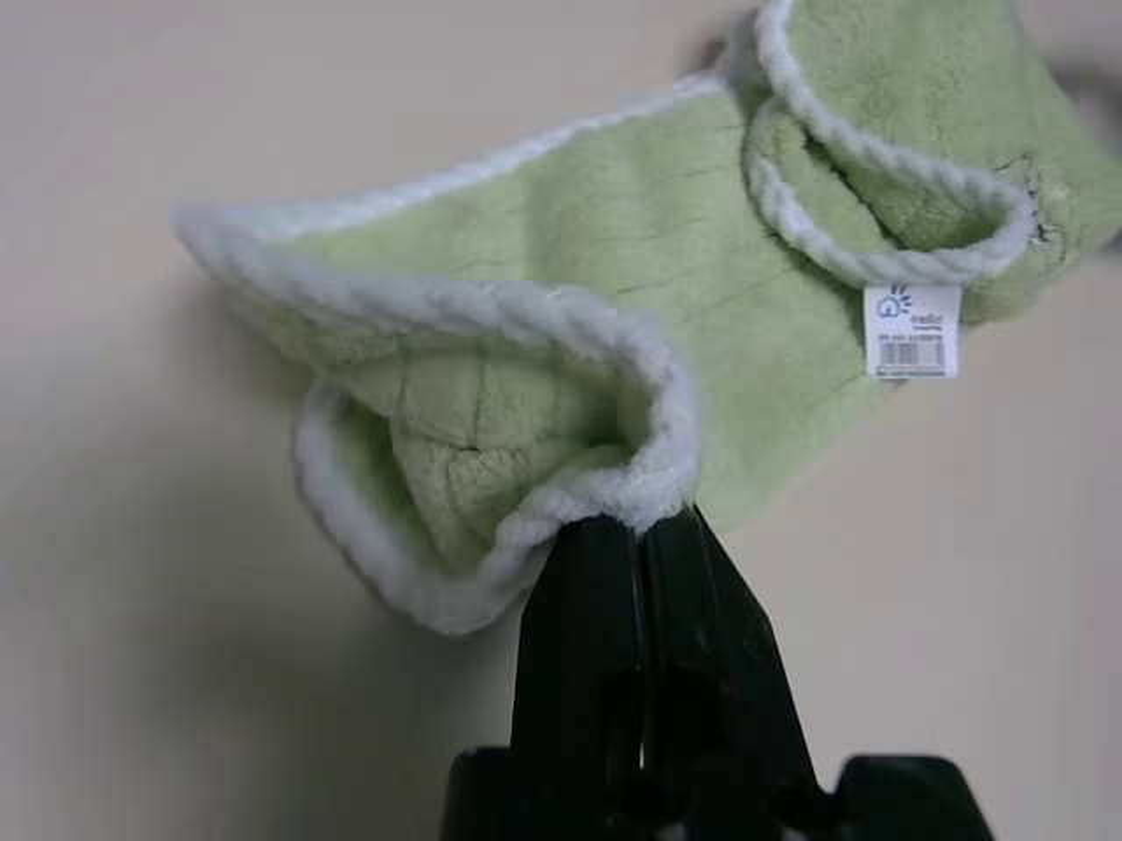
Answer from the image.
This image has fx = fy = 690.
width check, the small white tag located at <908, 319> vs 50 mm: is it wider No.
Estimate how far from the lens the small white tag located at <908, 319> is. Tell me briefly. The depth is 160 mm.
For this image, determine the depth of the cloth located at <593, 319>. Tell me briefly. Somewhere near 103 mm.
